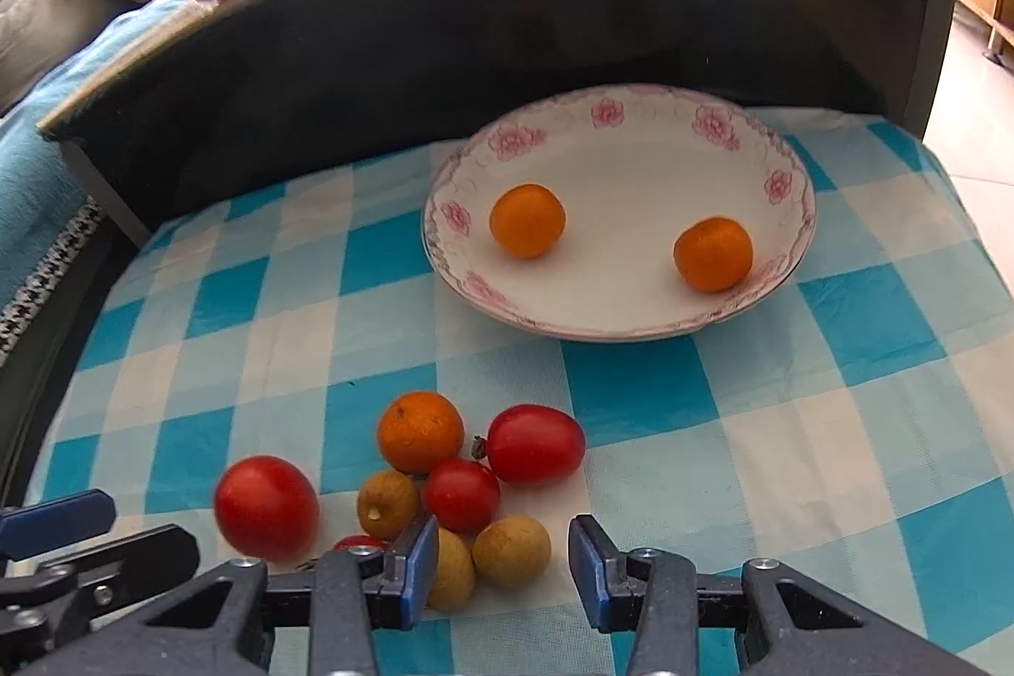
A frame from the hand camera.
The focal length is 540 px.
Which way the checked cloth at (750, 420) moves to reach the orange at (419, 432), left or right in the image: left.
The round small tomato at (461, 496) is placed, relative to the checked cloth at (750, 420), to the left in this shot.
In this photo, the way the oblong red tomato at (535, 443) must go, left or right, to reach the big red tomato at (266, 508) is left.
